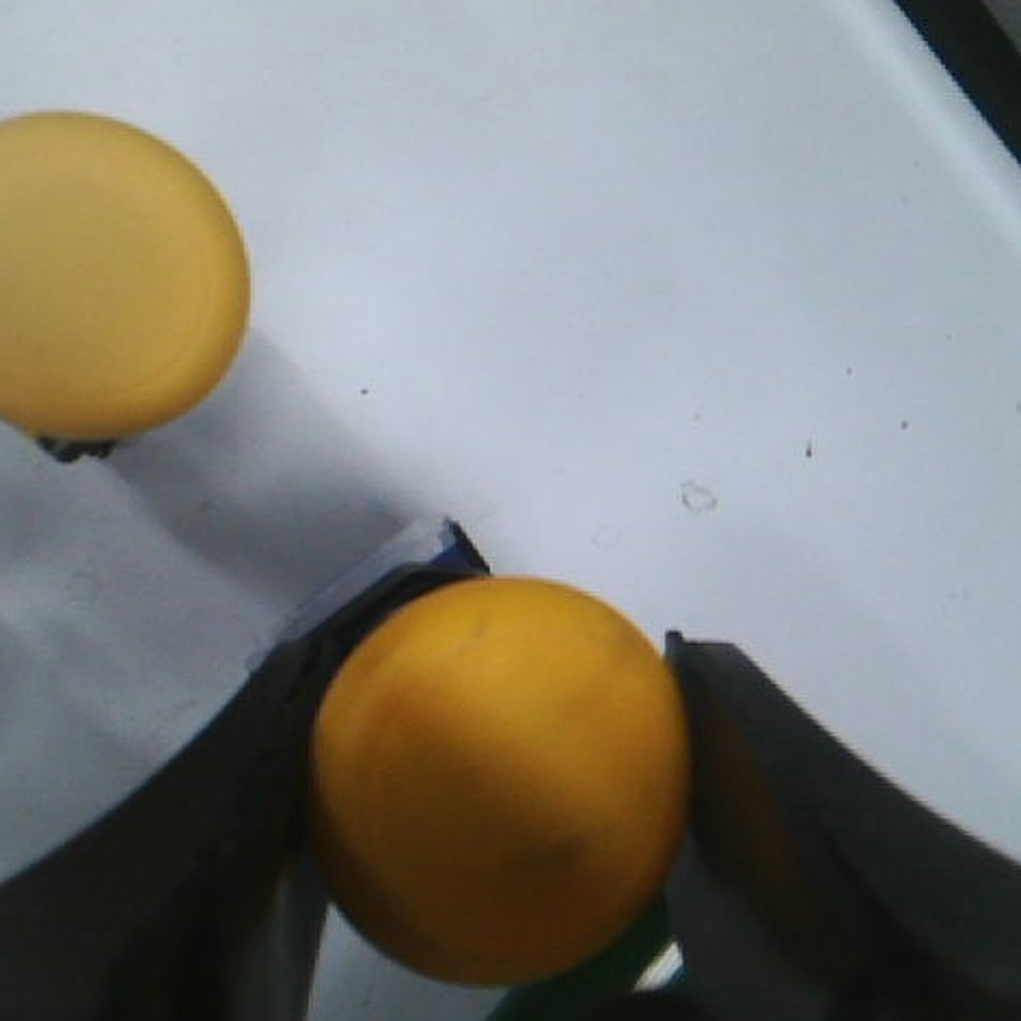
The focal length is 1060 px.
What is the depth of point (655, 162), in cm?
22.8
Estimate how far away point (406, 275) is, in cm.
21.3
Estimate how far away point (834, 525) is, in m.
0.245
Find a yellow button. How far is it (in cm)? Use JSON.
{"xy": [76, 286], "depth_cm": 12.4}
